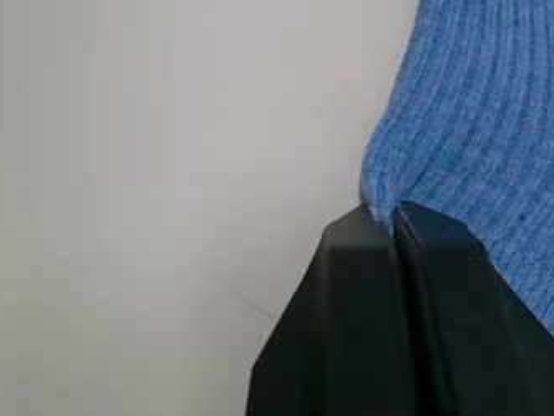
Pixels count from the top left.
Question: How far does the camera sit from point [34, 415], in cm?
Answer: 9.0 centimeters.

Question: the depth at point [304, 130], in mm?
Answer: 102 millimeters.

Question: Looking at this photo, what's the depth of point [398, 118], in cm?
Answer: 10.1 centimeters.

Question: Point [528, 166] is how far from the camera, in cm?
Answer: 10.1 centimeters.

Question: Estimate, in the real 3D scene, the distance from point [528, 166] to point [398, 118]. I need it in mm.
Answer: 22 millimeters.

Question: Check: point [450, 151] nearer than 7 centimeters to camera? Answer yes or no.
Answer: No.

